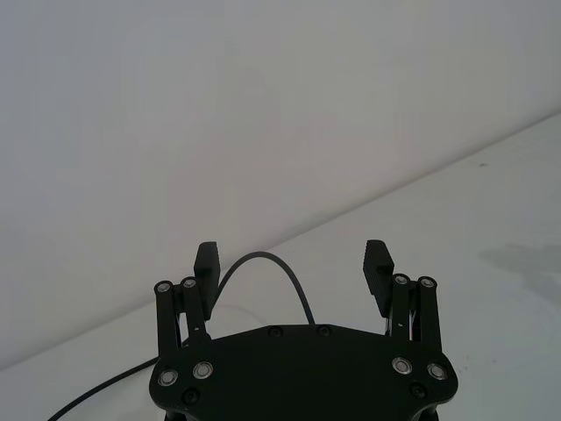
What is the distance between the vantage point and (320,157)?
0.456 meters

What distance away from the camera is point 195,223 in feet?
1.372

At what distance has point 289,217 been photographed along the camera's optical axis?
478 mm

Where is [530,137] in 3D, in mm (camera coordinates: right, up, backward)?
(455, 136, -619)

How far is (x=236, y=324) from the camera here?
1.212ft

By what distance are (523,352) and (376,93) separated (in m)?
0.335

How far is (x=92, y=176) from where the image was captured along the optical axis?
1.123ft

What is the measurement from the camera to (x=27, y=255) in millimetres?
350

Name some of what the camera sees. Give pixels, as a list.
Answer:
- cable (263, 254)

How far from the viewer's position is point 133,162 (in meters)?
0.354

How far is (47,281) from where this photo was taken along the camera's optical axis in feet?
1.218

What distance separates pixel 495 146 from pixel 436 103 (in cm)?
17.1

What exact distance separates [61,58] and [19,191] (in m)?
0.130

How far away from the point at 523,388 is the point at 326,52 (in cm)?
37.2

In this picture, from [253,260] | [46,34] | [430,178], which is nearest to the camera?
[46,34]

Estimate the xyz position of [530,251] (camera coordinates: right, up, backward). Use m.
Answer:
(0.276, -0.043, -0.375)

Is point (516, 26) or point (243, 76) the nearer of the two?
point (243, 76)

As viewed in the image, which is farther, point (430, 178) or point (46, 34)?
point (430, 178)
